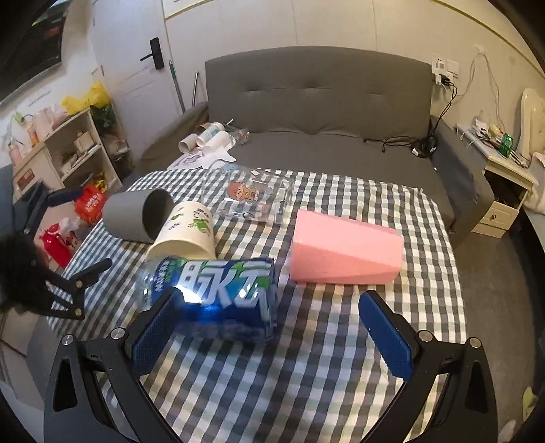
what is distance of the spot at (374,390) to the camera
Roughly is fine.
119 millimeters
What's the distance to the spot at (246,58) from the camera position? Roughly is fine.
791 millimeters
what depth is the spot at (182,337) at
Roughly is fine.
170 millimeters
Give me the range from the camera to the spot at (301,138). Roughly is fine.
898 millimeters
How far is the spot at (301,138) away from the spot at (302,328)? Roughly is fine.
891 millimeters
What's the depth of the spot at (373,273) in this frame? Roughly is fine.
159 millimeters
